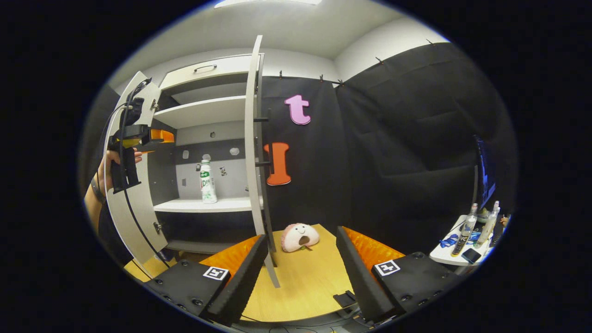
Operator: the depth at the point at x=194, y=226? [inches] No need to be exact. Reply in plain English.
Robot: The depth of the point at x=194, y=226 is 28 in.
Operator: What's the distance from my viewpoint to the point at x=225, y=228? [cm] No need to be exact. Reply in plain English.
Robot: The depth of the point at x=225, y=228 is 78 cm.
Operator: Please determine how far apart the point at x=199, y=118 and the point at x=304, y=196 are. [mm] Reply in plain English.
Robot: The 3D distance between the point at x=199, y=118 and the point at x=304, y=196 comes to 851 mm.
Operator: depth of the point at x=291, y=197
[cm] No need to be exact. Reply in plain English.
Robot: In this image, the depth of the point at x=291, y=197 is roughly 99 cm.
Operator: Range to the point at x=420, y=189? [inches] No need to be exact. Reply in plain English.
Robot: The distance between the lens and the point at x=420, y=189 is 26 in.
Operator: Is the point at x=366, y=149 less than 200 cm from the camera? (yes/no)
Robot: Yes
